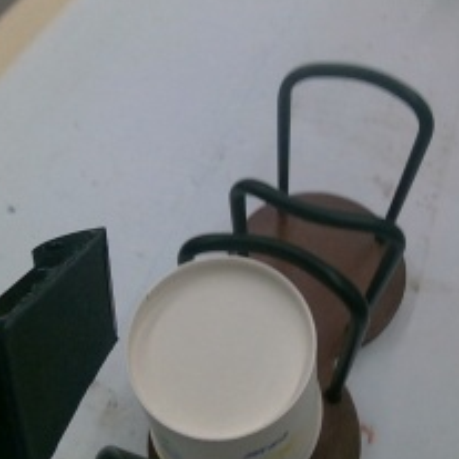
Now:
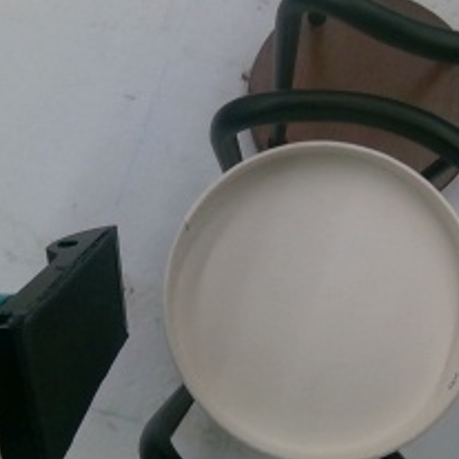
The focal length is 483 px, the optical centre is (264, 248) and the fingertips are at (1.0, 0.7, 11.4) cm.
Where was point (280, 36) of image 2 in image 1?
[234, 209]
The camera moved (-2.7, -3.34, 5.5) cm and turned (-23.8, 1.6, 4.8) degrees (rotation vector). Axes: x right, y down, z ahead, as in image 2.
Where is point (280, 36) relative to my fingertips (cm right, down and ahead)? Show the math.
Same point in image 1: (234, 209)
Lens distortion: small
Without the rotation = (234, 209) rotated by (23.8, -1.6, -4.8) degrees = (203, -10)
Shift in x = 203 - 280 = -77 px
Pixels from centre = 203 - 264 = -61 px
Depth = (focal length · move right - pixels from centre · move ahead) / shift = (483 · (-2.7) - (-61) · 5.5) / (-77) = (-1304.1 - (-335.5)) / (-77) = -968.6 / (-77) = 12.6 cm
Right of the camera = (x - centre x) · depth / focal length = (280 - 264) · 12.6 / 483 = 0.4 cm
Down from the camera = (y - centre y) · depth / focal length = (36 - 248) · 12.6 / 483 = -5.5 cm
From the fingertips = (right, down, depth) - fingertips = (0.4, -5.5, 12.6) - (1.0, 0.7, 11.4) = (-0.6, -6.2, 1.2) cm
Between the fingers? no
